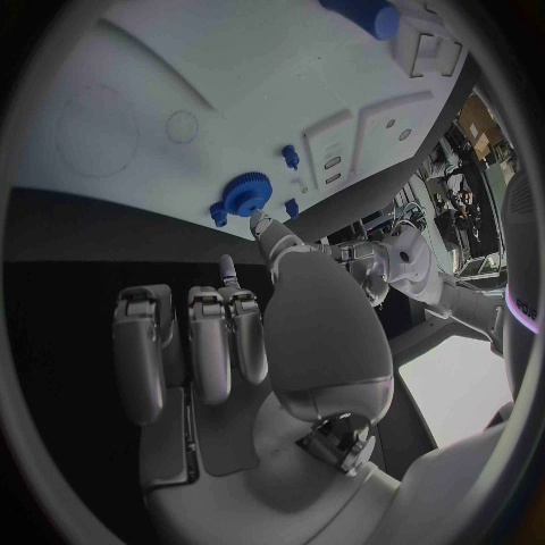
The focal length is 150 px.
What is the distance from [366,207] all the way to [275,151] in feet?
1.456

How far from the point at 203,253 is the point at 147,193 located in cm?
19.8

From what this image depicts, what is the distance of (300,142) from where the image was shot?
132 millimetres

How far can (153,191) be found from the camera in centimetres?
11.0

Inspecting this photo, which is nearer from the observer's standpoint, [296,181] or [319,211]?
[296,181]

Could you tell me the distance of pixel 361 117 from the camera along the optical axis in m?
0.109

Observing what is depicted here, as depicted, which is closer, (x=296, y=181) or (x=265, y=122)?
(x=265, y=122)

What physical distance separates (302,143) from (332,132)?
1.25 inches

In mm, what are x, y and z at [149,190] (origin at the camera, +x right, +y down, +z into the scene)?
(-108, -59, 106)

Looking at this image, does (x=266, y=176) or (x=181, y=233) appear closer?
(x=266, y=176)

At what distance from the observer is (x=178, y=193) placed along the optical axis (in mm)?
130

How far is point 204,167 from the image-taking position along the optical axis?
0.389 ft

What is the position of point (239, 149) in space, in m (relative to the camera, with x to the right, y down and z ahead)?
(-0.026, -0.086, 0.117)

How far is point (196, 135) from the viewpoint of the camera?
0.088 m

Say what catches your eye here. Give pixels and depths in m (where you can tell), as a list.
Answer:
- board (136,92)
- gear (244,193): 0.160 m

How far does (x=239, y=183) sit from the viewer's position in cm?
14.8

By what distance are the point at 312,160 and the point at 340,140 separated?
37mm

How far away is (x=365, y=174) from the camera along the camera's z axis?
223 millimetres
